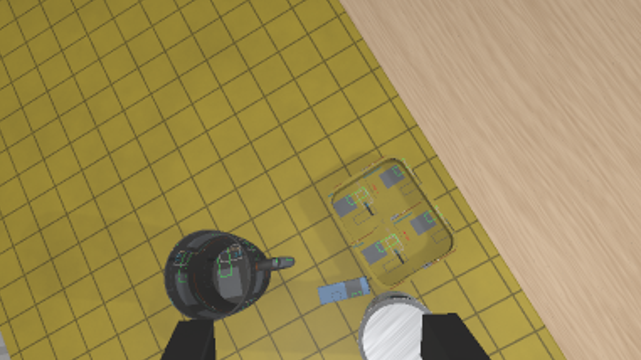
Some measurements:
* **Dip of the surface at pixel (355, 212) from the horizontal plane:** 0°
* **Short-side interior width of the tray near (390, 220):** 86 mm
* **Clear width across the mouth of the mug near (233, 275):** 79 mm
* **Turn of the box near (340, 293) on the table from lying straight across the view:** 14°
